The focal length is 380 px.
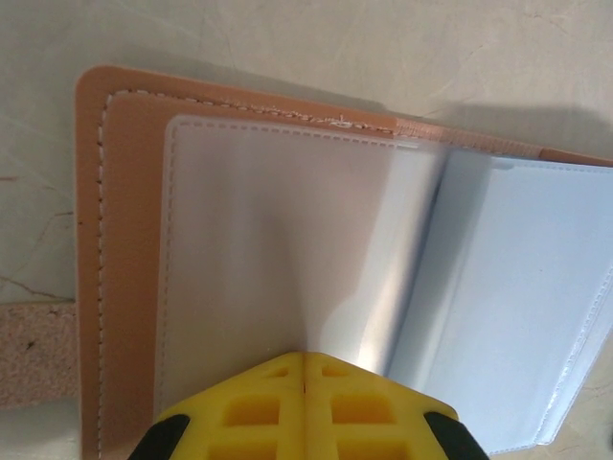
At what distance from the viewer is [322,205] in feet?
0.258

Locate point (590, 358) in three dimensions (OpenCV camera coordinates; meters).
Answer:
(0.093, 0.041, 0.119)

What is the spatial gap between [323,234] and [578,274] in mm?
74

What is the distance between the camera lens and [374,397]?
69 mm

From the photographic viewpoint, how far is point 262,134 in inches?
2.70

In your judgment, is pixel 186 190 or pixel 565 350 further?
pixel 565 350

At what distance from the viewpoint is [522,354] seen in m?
0.107

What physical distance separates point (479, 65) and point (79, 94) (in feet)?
0.266

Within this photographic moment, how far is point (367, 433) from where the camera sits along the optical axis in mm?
57

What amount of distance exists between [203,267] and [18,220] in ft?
0.103

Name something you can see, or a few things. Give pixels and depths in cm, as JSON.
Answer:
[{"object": "card holder", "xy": [124, 240], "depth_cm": 6.6}]

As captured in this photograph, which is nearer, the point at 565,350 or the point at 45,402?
the point at 45,402

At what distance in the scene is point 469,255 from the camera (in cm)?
8.7

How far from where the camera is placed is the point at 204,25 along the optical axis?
0.061 m

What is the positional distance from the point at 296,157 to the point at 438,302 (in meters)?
0.050

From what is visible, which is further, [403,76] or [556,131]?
[556,131]

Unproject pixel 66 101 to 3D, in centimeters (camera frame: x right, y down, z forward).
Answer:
(-3.6, -2.0, 5.8)

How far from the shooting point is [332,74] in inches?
2.86
